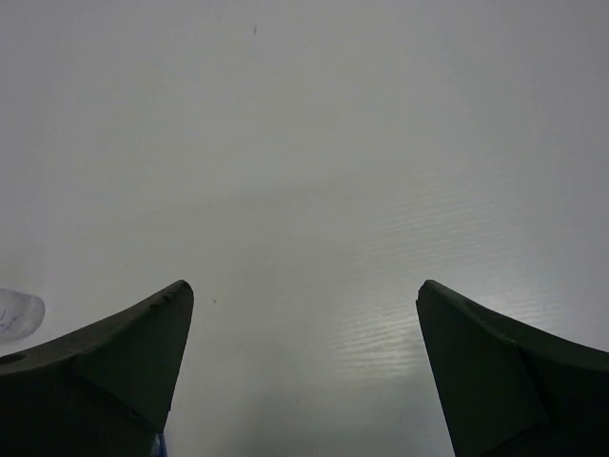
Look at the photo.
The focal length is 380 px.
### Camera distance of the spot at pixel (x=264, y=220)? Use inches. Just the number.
10.4

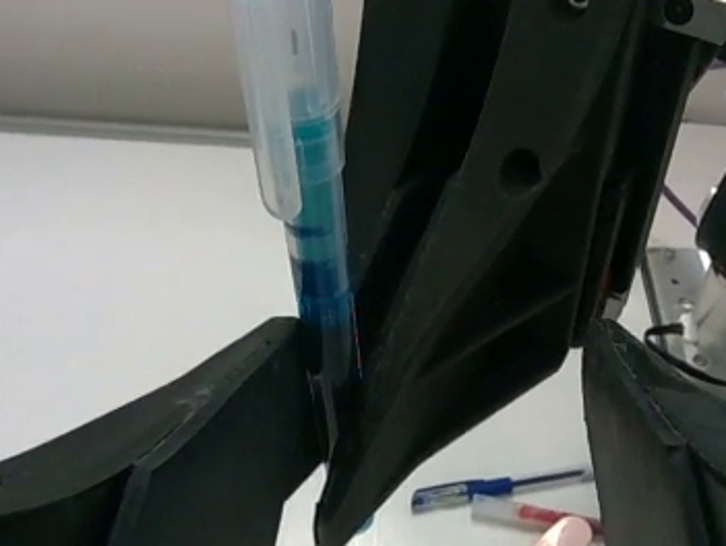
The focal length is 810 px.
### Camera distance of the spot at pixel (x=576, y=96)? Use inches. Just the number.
5.6

